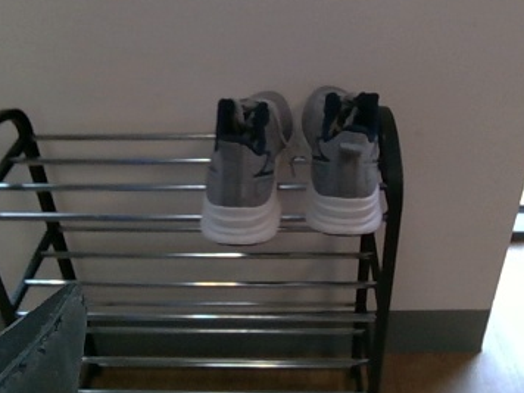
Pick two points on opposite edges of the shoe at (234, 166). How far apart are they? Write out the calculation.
Real size ≈ 5.7 cm
Edge pixels: (211, 163), (274, 172)
Apparent size = √((274 - 211)² + (172 - 163)²) = 64 px
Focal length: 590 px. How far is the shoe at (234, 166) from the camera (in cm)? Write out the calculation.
Depth = focal length · real size / apparent size = 590 · 5.7 / 64 = 52.5 cm
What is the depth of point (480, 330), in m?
0.99
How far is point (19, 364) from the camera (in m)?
0.08
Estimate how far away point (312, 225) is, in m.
0.55
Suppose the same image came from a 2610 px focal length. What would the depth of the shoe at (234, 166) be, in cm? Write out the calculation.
Depth = focal length · real size / apparent size = 2610 · 5.7 / 64 = 232.5 cm
